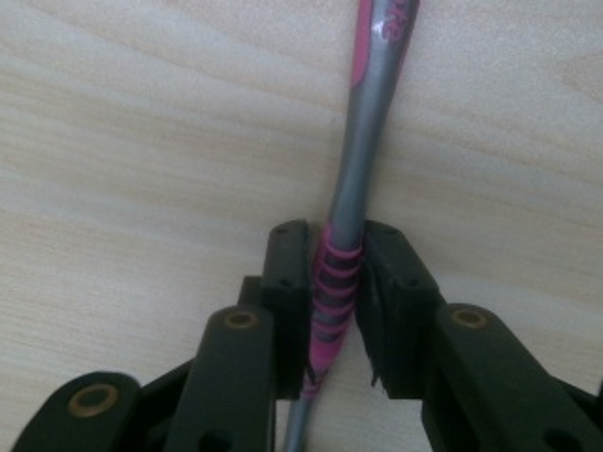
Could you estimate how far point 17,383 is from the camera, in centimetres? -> 13.6 cm
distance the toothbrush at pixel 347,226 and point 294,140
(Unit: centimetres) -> 3.2 cm
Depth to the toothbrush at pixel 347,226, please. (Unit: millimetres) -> 84 mm
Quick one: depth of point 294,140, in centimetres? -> 10.4 cm
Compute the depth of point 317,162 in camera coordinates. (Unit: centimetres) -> 10.5 cm
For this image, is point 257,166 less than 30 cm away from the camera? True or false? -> True
